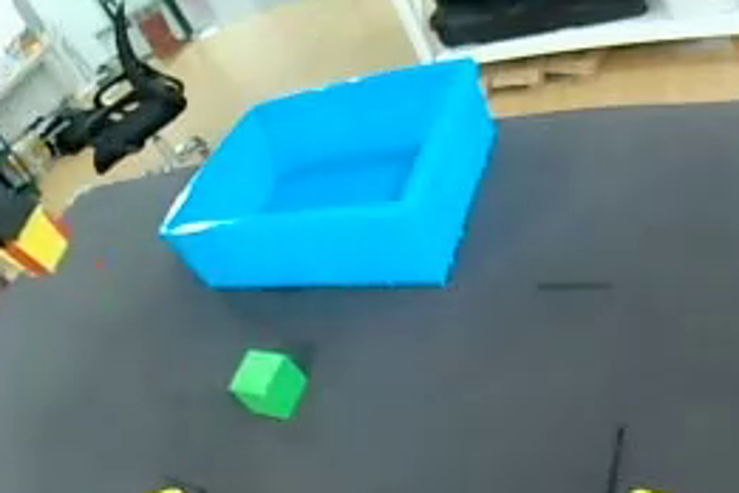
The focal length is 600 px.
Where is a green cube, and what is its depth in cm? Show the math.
Pixel: (267, 378)
Edge pixels: (237, 366), (301, 398)
Apparent size = √((301 − 237)² + (398 − 366)²) = 72 px
Actual size ≈ 4.5 cm
Depth = focal length × actual size ÷ apparent size = 600 × 4.5 ÷ 72 = 37.5 cm
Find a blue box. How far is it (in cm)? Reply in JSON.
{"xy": [338, 182], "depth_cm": 51.1}
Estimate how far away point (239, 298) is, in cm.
46.6
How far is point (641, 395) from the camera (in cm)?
28.5
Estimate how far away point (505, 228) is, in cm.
40.1
